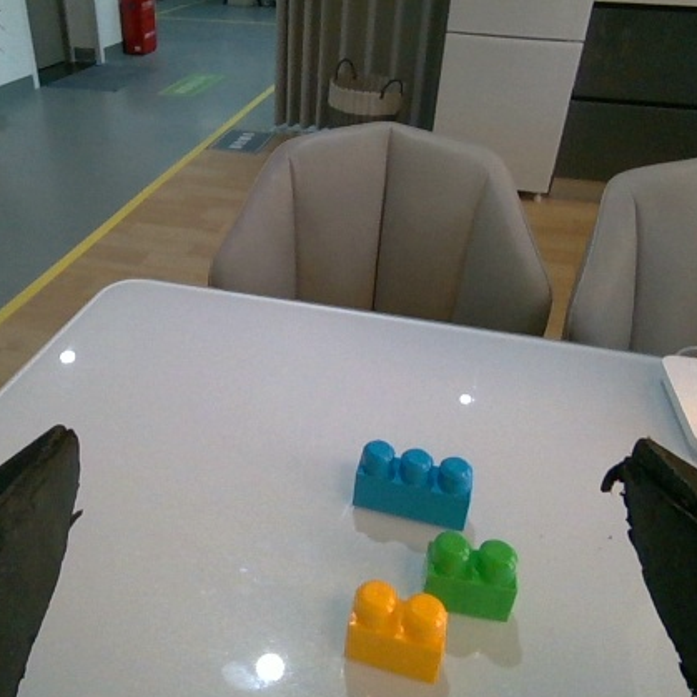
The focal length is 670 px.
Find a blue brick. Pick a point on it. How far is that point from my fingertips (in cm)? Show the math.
Where the fingertips would meet: at (343, 454), depth ~ 10.2 cm
Blue brick: at (408, 488), depth ~ 54.5 cm
Forward = object depth - fingertip depth = 54.5 - 10.2 = 44.3 cm
Right of the fingertips ~ 9.2 cm
Down from the fingertips ~ 12.1 cm
Distance = sqrt(forward**2 + right**2 + down**2) = sqrt(44.3**2 + 9.2**2 + 12.1**2) = 46.8 cm
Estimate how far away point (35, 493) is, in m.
0.08
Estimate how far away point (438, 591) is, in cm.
47.6
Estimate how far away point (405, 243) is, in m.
0.92
